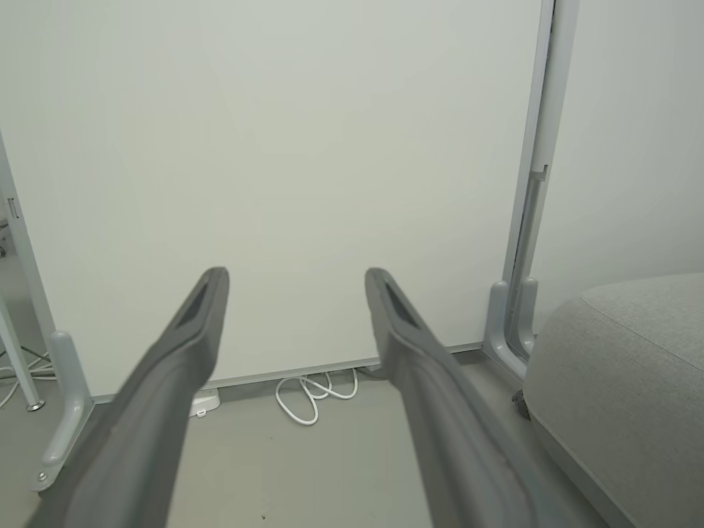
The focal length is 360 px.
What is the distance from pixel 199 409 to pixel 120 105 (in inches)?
25.29

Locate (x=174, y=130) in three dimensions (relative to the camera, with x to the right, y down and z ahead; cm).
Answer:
(-30.5, -23.0, 57.7)

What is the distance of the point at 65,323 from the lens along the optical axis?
2.101 feet

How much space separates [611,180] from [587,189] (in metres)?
0.062

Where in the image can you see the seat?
(661, 382)

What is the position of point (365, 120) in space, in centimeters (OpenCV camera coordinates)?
(2.5, -26.6, 66.3)

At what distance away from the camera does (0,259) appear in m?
1.576

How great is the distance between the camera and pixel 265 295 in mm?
735

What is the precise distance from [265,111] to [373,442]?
671 mm

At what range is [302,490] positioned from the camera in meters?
0.637

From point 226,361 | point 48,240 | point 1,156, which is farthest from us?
point 226,361

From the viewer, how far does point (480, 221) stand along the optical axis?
0.811 metres

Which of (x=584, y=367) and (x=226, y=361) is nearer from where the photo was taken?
(x=584, y=367)

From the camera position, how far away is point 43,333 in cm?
63.3

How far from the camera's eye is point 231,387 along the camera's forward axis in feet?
2.845

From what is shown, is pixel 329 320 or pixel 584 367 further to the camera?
pixel 329 320

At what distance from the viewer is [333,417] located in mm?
796

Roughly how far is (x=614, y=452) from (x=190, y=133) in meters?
0.792
